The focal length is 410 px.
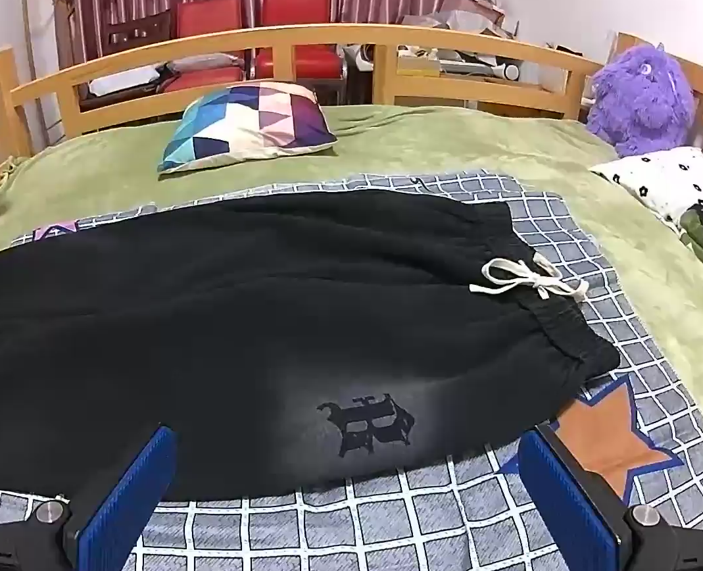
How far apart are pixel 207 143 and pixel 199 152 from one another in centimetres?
2.5

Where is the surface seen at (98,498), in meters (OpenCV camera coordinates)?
(-0.056, 0.046, 0.067)

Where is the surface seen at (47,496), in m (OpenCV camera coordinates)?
(-0.267, 0.179, 0.243)

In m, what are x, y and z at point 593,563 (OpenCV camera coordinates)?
(0.052, 0.057, 0.059)

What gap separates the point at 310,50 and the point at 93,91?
3.654 ft

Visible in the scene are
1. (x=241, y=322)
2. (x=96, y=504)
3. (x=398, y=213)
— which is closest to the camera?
(x=96, y=504)

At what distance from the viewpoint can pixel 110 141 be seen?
0.917 metres

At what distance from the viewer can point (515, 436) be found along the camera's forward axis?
0.314m

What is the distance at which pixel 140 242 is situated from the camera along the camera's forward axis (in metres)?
0.528

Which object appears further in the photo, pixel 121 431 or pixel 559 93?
pixel 559 93

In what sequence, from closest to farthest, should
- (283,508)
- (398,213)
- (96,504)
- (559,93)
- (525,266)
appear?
(96,504) < (283,508) < (525,266) < (398,213) < (559,93)

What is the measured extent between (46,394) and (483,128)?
1095 millimetres

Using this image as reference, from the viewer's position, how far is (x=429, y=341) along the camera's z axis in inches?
14.98

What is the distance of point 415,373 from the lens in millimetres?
353

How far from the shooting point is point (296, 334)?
381mm

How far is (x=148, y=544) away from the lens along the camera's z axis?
23.3cm

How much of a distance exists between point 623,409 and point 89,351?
554 millimetres

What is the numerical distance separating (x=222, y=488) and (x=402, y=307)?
9.65 inches

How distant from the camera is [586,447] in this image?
0.994 feet

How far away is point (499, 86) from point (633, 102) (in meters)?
0.429

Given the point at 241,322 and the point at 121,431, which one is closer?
the point at 121,431

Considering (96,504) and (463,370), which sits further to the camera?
(463,370)

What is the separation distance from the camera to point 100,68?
862mm
